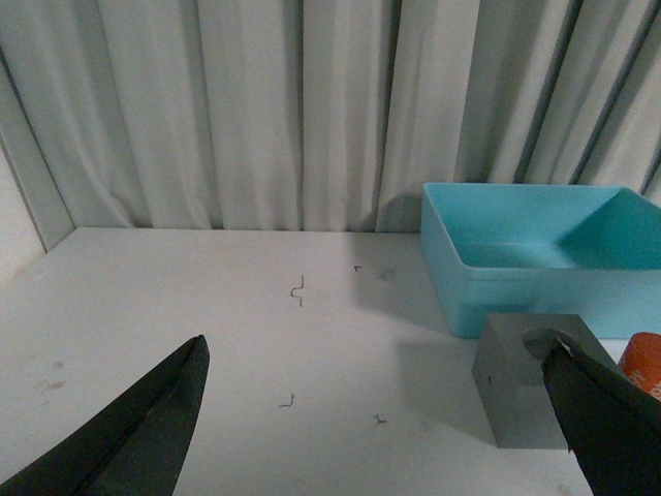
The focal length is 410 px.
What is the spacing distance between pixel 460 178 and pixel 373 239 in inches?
6.54

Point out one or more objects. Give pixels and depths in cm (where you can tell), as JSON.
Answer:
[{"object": "box", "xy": [537, 258], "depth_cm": 62.9}, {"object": "round-hole cube", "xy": [537, 398]}]

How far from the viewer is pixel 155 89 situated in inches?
21.66

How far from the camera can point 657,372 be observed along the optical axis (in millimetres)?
351

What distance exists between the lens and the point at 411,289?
56.0cm

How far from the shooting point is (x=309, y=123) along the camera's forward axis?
0.577m

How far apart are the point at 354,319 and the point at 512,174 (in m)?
0.349

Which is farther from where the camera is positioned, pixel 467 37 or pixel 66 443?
pixel 467 37

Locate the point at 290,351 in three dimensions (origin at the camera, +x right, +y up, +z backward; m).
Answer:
(-0.044, -0.109, -0.461)

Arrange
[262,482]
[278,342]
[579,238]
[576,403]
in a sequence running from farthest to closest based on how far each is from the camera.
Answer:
[579,238]
[278,342]
[262,482]
[576,403]

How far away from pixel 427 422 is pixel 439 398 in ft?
0.107

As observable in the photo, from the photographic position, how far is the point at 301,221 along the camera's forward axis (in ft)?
2.245

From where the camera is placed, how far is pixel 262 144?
59.9cm

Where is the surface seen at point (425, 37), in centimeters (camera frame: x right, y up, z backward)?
(11.9, 27.1, -51.3)

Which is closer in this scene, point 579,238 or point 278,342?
point 278,342

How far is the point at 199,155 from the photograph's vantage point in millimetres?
618

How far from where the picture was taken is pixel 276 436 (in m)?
0.370

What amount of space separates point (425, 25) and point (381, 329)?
377 millimetres
